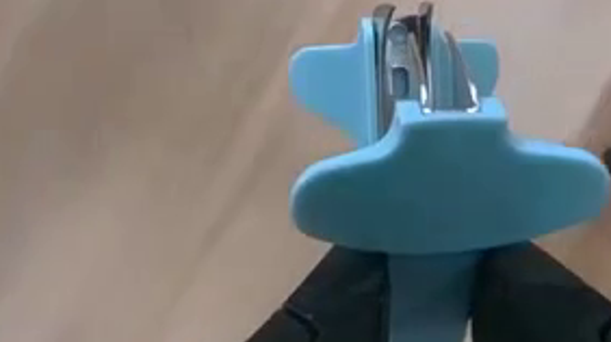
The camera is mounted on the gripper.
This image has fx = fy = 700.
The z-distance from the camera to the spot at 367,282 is 84 mm.
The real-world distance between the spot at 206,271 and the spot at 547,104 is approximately 99 mm.
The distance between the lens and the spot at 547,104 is 182 mm.
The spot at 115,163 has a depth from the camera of 182 mm.
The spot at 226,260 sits 182 mm from the camera.
